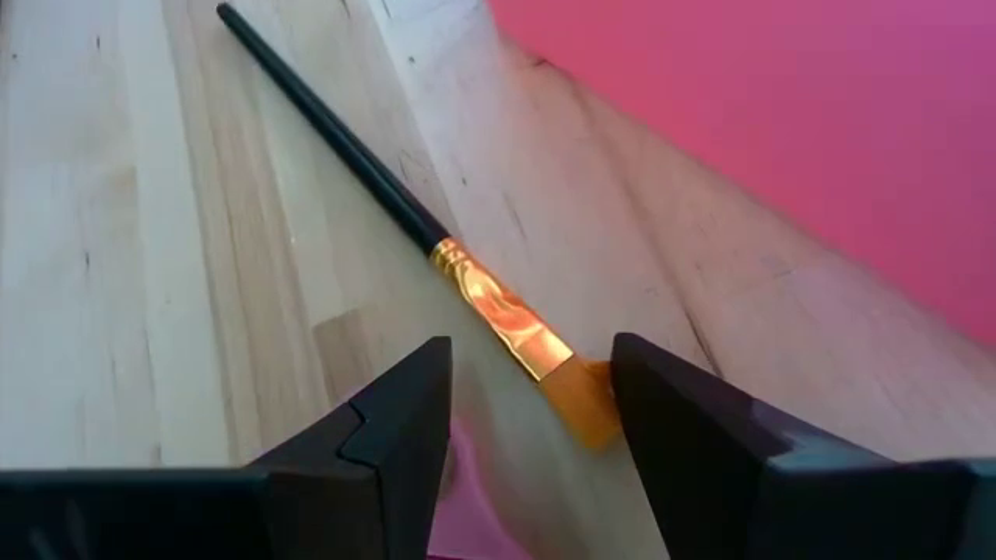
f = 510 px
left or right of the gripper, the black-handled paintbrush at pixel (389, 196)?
left
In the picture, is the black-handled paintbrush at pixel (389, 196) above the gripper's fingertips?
yes
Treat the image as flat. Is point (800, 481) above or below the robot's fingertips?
below
